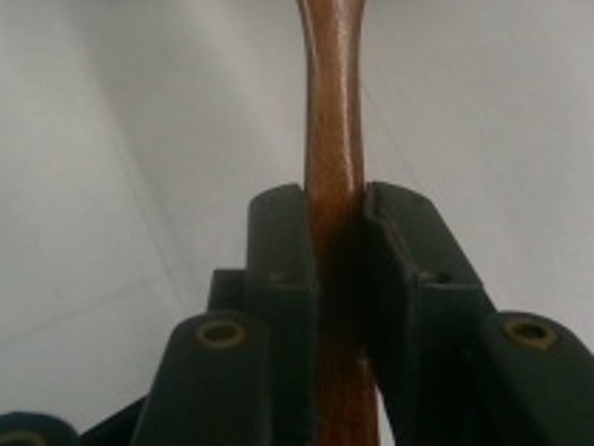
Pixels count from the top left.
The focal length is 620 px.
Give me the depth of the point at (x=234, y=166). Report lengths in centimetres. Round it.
22 centimetres.
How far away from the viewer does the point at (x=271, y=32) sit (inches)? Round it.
9 inches.
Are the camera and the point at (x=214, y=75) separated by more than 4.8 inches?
Yes.
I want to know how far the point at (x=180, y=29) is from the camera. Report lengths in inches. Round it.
9 inches.
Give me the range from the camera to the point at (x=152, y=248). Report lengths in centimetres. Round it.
21 centimetres.
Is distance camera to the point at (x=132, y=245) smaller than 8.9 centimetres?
No.
